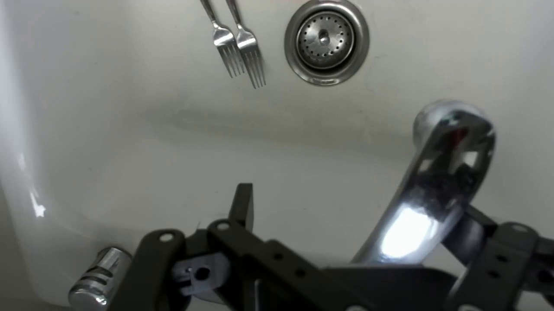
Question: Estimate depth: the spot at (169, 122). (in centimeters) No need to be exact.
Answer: Approximately 47 centimeters.

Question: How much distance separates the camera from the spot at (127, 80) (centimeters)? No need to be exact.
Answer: The depth is 43 centimeters.

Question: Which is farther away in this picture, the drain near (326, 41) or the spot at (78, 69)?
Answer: The more distant is the drain near (326, 41).

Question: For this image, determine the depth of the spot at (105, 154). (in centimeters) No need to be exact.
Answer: 40 centimeters or so.

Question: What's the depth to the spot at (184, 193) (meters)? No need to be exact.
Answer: It's 0.39 meters away.

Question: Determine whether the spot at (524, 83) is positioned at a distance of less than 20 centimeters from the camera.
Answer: No.

